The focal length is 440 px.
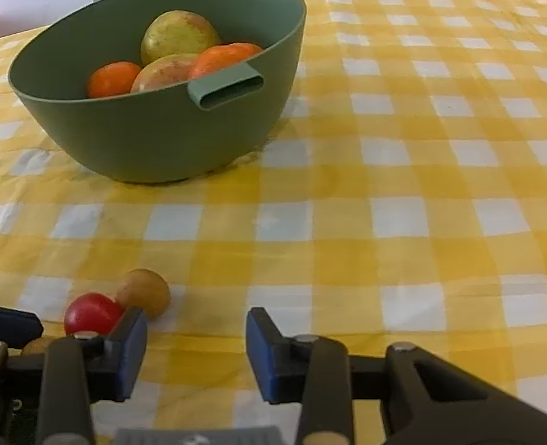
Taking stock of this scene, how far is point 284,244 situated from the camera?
0.230 metres

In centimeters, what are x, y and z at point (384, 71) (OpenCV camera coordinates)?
(9.4, -12.2, 34.4)

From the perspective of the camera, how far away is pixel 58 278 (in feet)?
0.728

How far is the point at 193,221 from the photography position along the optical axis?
0.245 metres

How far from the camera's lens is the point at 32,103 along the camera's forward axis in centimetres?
20.5

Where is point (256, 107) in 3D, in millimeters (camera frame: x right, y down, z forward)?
(-8, -61, 231)

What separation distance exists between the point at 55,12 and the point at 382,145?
1.807 meters

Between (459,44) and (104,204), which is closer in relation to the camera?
(104,204)

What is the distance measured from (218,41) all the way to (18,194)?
18.4 centimetres

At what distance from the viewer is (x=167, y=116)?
204 millimetres

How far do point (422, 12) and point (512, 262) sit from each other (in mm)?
339

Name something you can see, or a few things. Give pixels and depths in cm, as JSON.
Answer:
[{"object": "checked tablecloth", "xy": [470, 181], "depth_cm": 25.1}, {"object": "tomato", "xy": [93, 312], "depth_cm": 18.1}]

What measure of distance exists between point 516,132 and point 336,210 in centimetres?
15.9

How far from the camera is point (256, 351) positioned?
0.116m

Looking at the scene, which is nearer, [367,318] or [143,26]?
[367,318]

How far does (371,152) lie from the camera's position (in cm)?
27.4

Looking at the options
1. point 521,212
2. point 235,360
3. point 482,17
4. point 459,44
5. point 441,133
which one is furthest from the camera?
point 482,17

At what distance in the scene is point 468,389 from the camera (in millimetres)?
75
